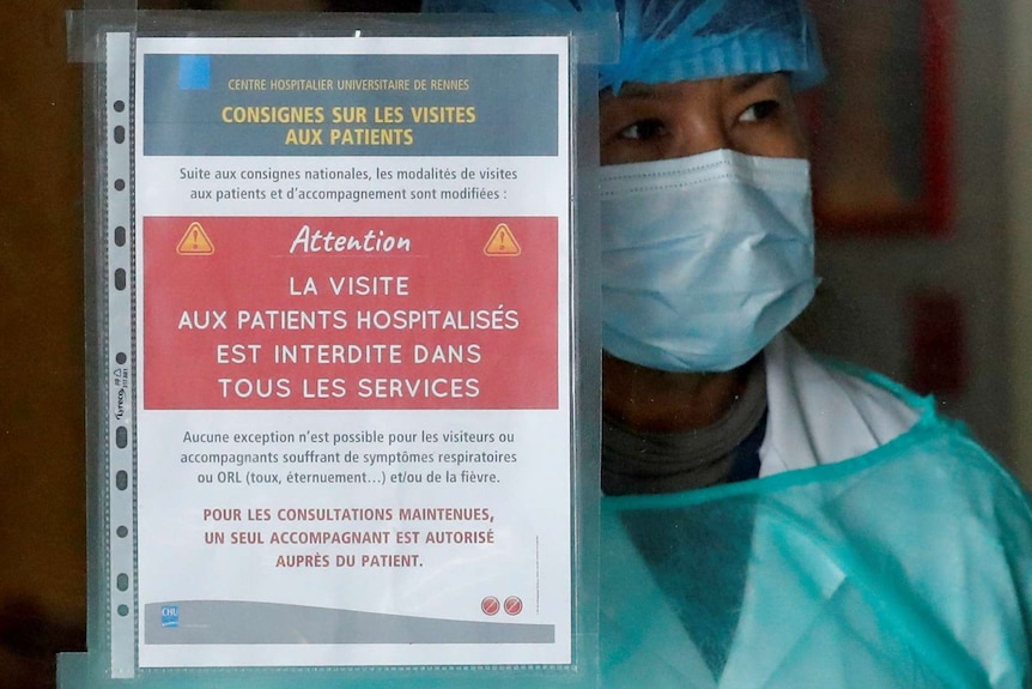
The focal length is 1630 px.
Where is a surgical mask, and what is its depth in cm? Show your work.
Pixel: (704, 258)
Opposite edges: (615, 356), (795, 159)
Size in the image = √((795 - 615)² + (356 - 159)²) = 267 px
Actual size ≈ 13.4 cm
Depth = focal length × actual size / size in the image = 1630 × 13.4 / 267 = 81.8 cm
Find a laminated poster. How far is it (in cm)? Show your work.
Pixel: (353, 354)
Opposite edges: (353, 37), (353, 665)
Size in the image = 665 - 37 = 628 px
Actual size ≈ 30.2 cm
Depth = focal length × actual size / size in the image = 1630 × 30.2 / 628 = 78.4 cm
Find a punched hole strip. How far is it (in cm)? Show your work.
Pixel: (119, 358)
Opposite edges: (119, 37), (123, 675)
Size in the image = √((123 - 119)² + (675 - 37)²) = 638 px
Actual size ≈ 30.8 cm
Depth = focal length × actual size / size in the image = 1630 × 30.8 / 638 = 78.7 cm
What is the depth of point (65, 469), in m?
0.802
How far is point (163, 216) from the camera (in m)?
0.783
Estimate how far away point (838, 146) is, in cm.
83.2
